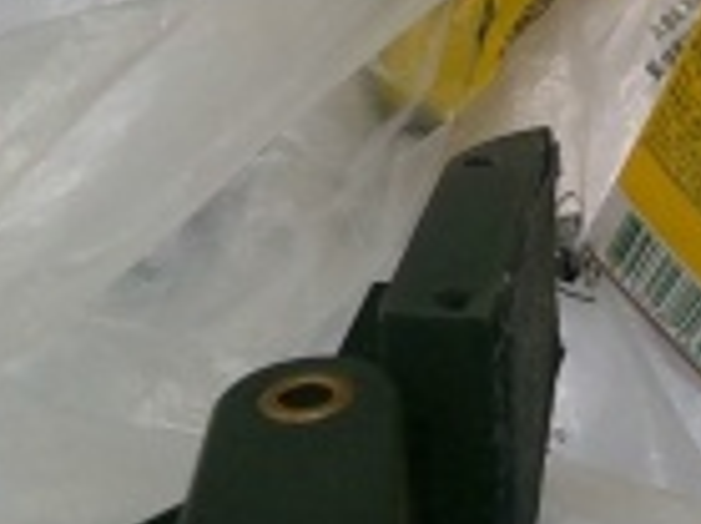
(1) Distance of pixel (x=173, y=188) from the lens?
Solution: Approximately 0.16 meters
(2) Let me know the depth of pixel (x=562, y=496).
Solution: Approximately 0.16 meters
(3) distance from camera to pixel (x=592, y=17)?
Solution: Approximately 0.20 meters
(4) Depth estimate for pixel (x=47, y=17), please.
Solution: Approximately 0.14 meters
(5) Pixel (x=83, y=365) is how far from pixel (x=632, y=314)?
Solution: Approximately 0.08 meters
